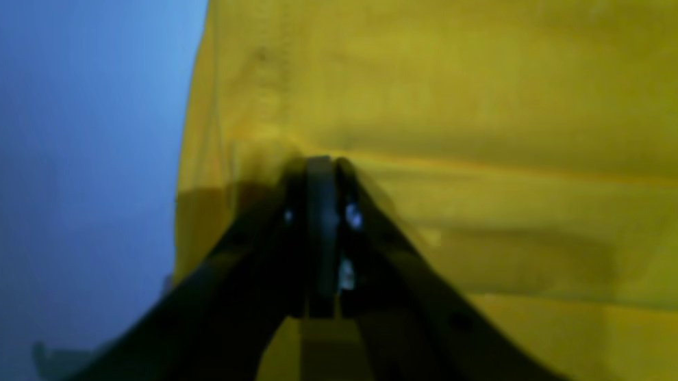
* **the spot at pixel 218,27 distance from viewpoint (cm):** 11.4
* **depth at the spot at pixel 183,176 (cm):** 12.1
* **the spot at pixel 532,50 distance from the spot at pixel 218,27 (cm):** 10.7
